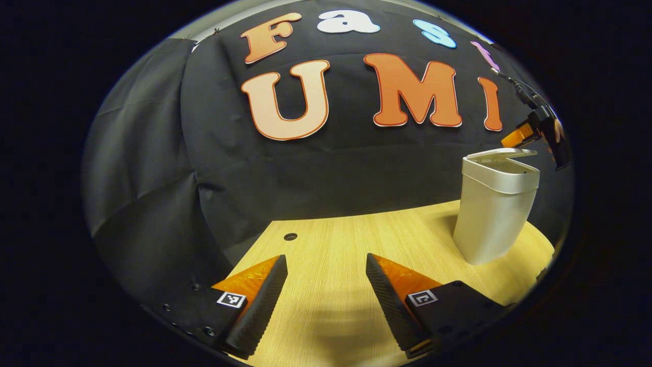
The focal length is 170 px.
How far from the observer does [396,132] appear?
20.57 inches

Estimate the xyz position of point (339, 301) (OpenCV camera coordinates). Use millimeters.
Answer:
(34, 335, 310)

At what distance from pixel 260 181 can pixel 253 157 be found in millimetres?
118

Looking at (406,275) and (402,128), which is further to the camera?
(402,128)

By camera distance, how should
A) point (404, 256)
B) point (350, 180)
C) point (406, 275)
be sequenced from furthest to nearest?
point (350, 180) → point (404, 256) → point (406, 275)

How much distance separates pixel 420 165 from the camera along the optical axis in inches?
21.96

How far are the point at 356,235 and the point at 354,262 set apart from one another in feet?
0.506

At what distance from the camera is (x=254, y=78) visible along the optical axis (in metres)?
0.466

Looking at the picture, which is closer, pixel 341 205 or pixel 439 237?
pixel 439 237

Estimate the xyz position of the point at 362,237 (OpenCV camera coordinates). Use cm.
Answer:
(14.2, 23.3, 58.8)

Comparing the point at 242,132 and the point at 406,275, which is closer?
the point at 406,275

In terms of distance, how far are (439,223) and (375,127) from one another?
50.2 centimetres

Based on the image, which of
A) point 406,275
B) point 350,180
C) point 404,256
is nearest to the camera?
point 406,275

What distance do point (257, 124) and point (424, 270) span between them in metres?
0.787

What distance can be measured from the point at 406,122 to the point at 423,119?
7.5 centimetres

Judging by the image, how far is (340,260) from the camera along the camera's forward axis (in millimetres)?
481

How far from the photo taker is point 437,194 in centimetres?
58.9

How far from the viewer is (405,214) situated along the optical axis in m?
0.666

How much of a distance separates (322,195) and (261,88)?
539mm

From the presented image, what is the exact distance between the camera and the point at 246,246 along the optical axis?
687 mm

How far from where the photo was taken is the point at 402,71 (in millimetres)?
416

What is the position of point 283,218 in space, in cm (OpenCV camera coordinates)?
(-19.4, 17.9, 71.5)

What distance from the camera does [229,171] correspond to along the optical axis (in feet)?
1.925
